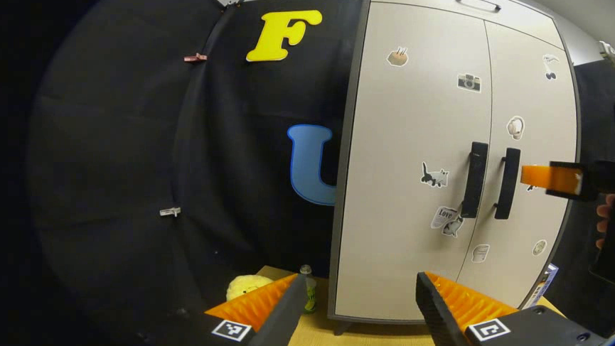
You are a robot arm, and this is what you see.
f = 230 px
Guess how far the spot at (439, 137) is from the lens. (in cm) 34.1
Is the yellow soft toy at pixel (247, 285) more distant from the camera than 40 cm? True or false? true
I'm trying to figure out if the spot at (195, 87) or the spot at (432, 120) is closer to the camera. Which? spot at (432, 120)
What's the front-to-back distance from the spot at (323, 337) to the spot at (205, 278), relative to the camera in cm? 42.3
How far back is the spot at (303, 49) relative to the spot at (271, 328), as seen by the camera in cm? 69.6
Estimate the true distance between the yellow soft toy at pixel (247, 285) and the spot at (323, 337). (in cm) 29.1
